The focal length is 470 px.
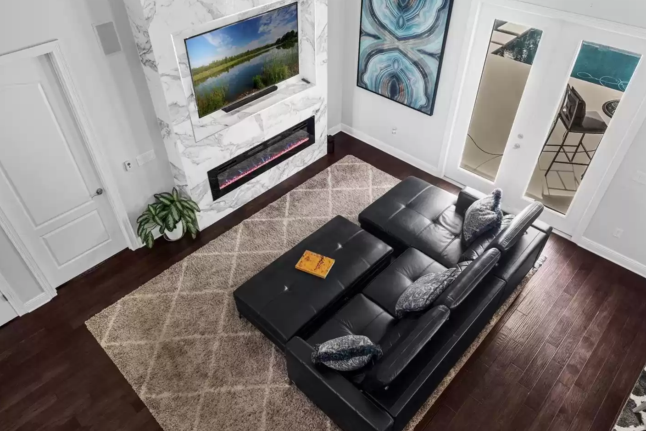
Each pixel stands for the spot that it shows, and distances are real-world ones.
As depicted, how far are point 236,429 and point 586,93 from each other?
453 centimetres

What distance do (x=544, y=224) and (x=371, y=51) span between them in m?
3.09

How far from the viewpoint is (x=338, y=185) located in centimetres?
616

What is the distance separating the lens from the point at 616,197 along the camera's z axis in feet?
15.8

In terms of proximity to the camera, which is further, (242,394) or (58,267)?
(58,267)

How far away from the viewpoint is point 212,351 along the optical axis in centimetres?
432

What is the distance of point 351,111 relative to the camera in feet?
22.7

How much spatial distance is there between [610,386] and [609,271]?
1.44 m

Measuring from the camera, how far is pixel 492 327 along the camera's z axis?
4.53 meters

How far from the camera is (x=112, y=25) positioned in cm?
403

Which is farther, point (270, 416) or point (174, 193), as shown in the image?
point (174, 193)

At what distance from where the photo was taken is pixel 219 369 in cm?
419

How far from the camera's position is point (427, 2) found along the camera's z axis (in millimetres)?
5210

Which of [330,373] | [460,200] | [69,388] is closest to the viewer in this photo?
[330,373]

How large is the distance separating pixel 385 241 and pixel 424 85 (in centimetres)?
212

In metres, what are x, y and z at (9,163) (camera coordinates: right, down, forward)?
(-2.71, -0.45, 4.01)

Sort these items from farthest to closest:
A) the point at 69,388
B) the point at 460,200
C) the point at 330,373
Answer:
1. the point at 460,200
2. the point at 69,388
3. the point at 330,373

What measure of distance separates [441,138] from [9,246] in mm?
4926

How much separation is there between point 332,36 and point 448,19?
166 cm

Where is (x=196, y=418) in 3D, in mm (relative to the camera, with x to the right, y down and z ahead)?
(-1050, 1679, 3870)

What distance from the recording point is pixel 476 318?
369cm

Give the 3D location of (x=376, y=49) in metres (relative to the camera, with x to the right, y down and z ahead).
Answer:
(0.70, -2.14, 5.99)
